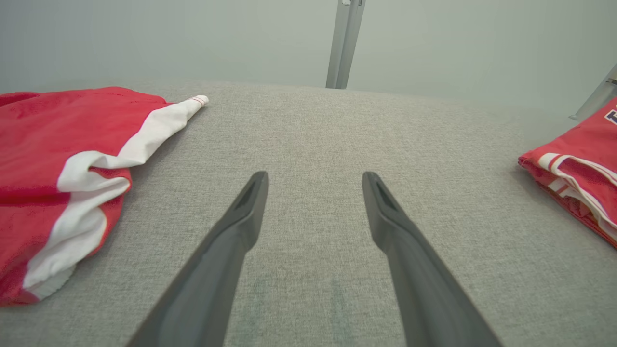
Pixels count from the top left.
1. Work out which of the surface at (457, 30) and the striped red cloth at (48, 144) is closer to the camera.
The striped red cloth at (48, 144).
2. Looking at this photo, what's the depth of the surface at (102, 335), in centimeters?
Approx. 11 centimeters.
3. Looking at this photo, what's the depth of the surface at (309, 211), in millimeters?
Approx. 185 millimeters.
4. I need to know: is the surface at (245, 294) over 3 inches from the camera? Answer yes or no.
Yes.
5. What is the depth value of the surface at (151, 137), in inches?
Approx. 8 inches.
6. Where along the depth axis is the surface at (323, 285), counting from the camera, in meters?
Approx. 0.15 meters.
